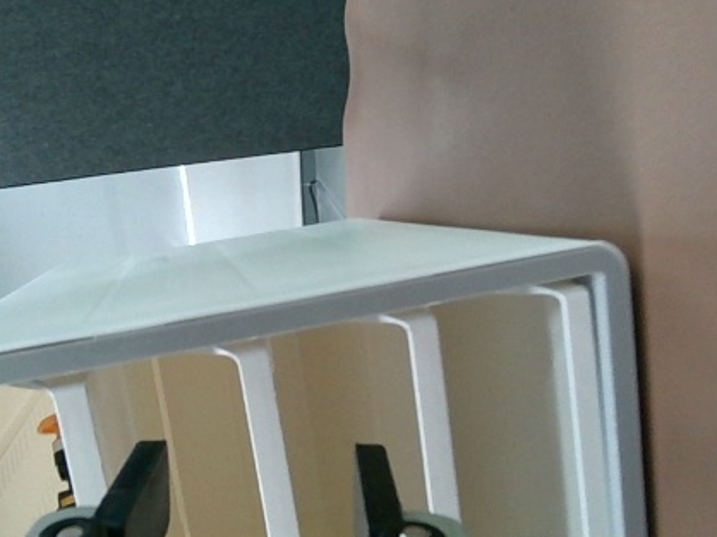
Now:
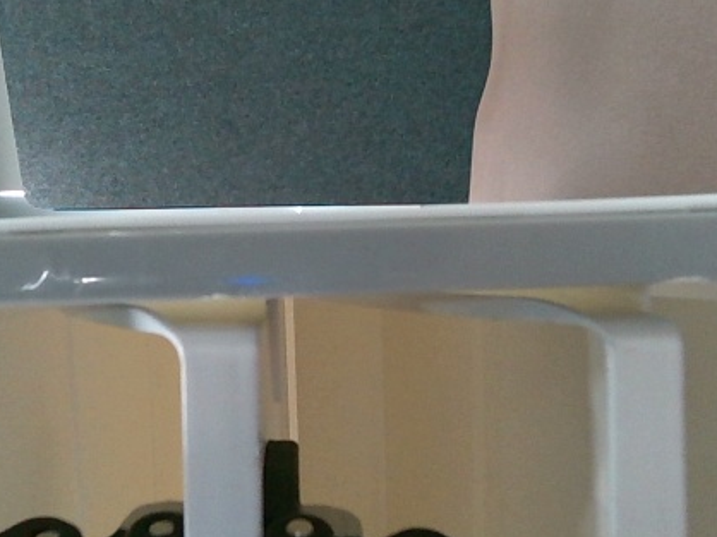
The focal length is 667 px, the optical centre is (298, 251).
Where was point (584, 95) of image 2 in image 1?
[416, 125]
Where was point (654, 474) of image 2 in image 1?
[436, 377]
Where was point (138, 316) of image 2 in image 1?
[221, 347]
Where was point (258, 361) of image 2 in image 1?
[274, 358]
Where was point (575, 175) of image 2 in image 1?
[416, 179]
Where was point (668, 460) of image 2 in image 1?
[441, 371]
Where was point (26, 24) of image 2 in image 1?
out of view
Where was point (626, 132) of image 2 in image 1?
[443, 158]
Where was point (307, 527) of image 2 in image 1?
on the gripper
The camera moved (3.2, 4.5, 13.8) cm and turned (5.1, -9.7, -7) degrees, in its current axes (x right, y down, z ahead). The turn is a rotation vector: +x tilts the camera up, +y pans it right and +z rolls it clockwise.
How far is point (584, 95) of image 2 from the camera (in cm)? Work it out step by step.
Match in image 1: (416, 125)
Lens distortion: small
Corrected for the turn = (416, 125) rotated by (-5.1, 9.7, 7) degrees = (546, 204)
Parallax in y = 204 - 95 = 109 px
Pixels from centre = 204 - 251 = -47 px
Depth = (focal length * move down - pixels from centre * move ahead) / parallax = (667 * 4.5 - (-47) * 13.8) / 109 = (3001.5 - (-648.6)) / 109 = 3650.1 / 109 = 33.5 cm
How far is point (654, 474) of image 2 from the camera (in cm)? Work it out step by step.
Match in image 1: (436, 377)
Lens distortion: small
Corrected for the turn = (436, 377) rotated by (-5.1, 9.7, 7) degrees = (542, 472)
Parallax in x = 542 - 654 = -112 px
Pixels from centre = 542 - 298 = 244 px
Depth = (focal length * move right - pixels from centre * move ahead) / parallax = (667 * 3.2 - 244 * 13.8) / (-112) = (2134.4 - 3367.2) / (-112) = -1232.8 / (-112) = 11.0 cm
